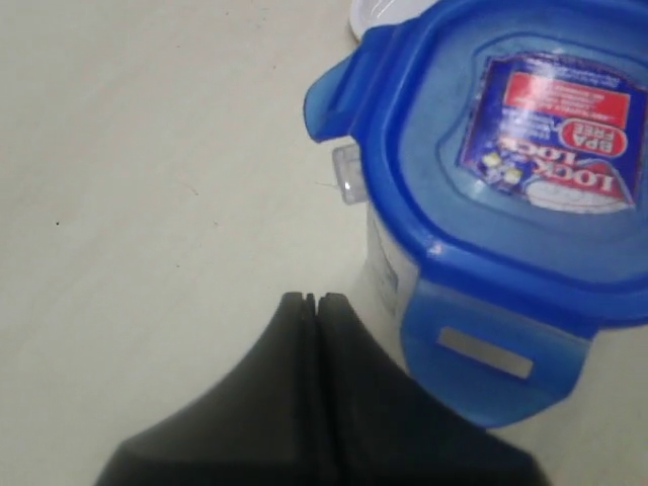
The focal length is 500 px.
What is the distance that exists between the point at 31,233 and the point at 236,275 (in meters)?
0.131

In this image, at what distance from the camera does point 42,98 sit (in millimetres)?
338

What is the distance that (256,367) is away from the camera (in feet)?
0.275

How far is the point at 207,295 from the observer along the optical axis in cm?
28.1

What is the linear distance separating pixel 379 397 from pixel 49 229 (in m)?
0.291

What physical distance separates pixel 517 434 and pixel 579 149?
18.4cm

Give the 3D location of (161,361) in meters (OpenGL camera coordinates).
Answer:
(-0.087, -0.077, -0.271)

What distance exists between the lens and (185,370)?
26.8 centimetres

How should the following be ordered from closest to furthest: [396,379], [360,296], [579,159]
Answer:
[396,379], [579,159], [360,296]

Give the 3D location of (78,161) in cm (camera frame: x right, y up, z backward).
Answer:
(-15.4, 3.7, -31.9)

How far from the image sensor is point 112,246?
29.6 cm

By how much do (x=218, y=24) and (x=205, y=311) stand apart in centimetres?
19.6

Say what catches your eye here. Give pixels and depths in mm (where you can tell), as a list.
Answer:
- container wall [383,266]
- lid [506,161]: 107 mm

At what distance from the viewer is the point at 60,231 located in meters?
0.304

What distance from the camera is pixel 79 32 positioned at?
353 millimetres

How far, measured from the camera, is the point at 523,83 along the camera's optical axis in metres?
0.114

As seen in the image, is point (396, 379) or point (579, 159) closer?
point (396, 379)

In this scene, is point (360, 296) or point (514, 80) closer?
point (514, 80)
